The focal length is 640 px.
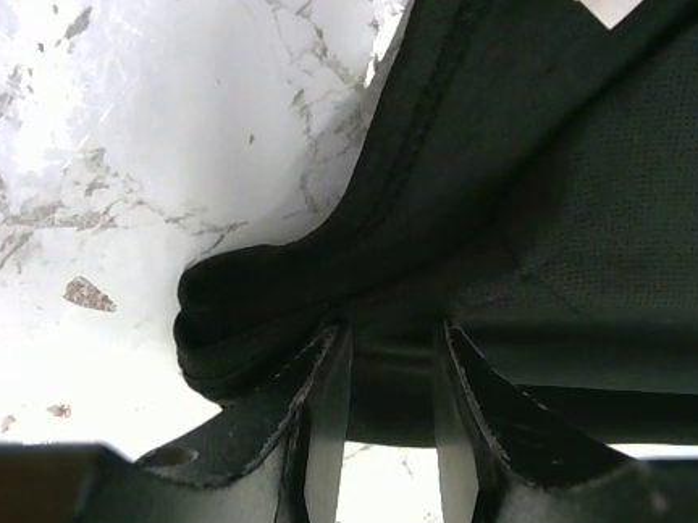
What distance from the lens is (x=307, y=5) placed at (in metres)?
0.112

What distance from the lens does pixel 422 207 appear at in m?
0.135

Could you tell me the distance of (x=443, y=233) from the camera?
13.9 cm

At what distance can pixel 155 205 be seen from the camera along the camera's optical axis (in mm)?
128

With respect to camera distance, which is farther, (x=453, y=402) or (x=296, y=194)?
(x=296, y=194)

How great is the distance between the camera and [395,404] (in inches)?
6.41

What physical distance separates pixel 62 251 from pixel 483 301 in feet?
0.299

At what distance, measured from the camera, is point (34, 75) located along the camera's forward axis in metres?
0.111

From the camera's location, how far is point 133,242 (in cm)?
13.2

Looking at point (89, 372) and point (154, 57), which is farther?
point (89, 372)

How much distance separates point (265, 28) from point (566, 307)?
9.4cm

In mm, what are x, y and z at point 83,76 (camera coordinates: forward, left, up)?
(113, 46, 32)

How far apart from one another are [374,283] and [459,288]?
0.020m

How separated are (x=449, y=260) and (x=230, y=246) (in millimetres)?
48

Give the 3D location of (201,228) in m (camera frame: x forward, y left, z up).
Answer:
(0.132, 0.030, 0.007)

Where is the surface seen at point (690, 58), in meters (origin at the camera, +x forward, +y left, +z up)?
(0.120, -0.068, 0.040)

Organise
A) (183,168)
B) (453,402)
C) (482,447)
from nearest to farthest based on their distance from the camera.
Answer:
(482,447), (453,402), (183,168)

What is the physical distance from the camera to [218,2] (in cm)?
11.0

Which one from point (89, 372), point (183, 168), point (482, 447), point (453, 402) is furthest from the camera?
point (89, 372)

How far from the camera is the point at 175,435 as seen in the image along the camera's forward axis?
0.162 meters

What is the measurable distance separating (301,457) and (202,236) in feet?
0.206

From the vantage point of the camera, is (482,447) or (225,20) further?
(225,20)

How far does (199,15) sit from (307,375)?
65 mm
